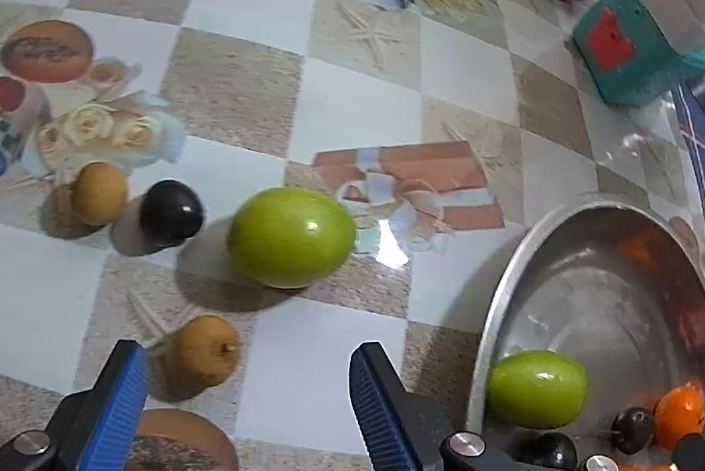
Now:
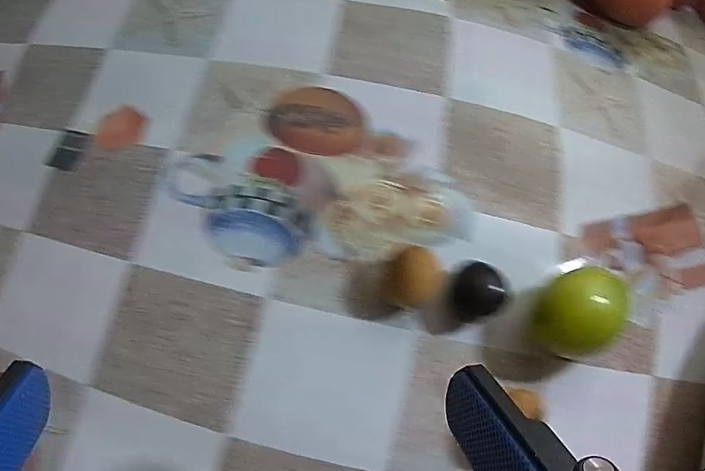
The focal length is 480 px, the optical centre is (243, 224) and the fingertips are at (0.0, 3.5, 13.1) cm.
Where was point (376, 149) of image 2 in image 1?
[96, 76]
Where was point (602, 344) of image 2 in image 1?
[319, 275]
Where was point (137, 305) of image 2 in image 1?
out of view
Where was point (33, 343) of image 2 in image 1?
out of view
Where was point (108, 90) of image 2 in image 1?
out of view
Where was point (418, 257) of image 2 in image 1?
[99, 173]
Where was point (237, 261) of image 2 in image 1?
out of view
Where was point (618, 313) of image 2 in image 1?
[340, 242]
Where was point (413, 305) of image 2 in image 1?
[99, 222]
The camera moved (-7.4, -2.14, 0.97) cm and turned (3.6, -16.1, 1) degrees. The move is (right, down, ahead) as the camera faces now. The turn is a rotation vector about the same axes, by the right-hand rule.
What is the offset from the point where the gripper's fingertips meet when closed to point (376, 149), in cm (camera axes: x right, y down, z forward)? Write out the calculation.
Match in image 1: (96, 76)
Lens distortion: too large to triangulate
Depth by eye ≈ 22.7 cm
Right of the camera ≈ 6.5 cm
Down from the camera ≈ -3.7 cm
From the fingertips = (right, down, depth) − fingertips = (6.5, -3.7, 22.7) − (0.0, 3.5, 13.1) = (6.5, -7.2, 9.6) cm
Between the fingers? no
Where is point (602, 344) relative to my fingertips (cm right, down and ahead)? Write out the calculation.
Match in image 1: (319, 275)
Lens distortion: too large to triangulate
Depth by eye ≈ 15.2 cm
Right of the camera ≈ 14.7 cm
Down from the camera ≈ 4.9 cm
From the fingertips = (right, down, depth) − fingertips = (14.7, 4.9, 15.2) − (0.0, 3.5, 13.1) = (14.7, 1.4, 2.1) cm
Between the fingers? no
